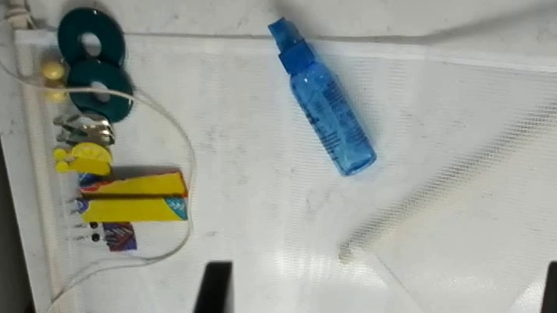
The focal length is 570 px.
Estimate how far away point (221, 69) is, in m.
0.450
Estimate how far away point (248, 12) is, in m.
0.427
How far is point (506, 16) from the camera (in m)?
0.390
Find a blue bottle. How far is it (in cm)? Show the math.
Pixel: (317, 91)
Edge pixels: (276, 21), (362, 169)
Span in pixels = √((362 − 276)² + (169 − 21)²) = 171 px
True span ≈ 12.5 cm
Distance from the camera = focal length × true span ÷ span in pixels = 570 × 12.5 ÷ 171 = 41.7 cm
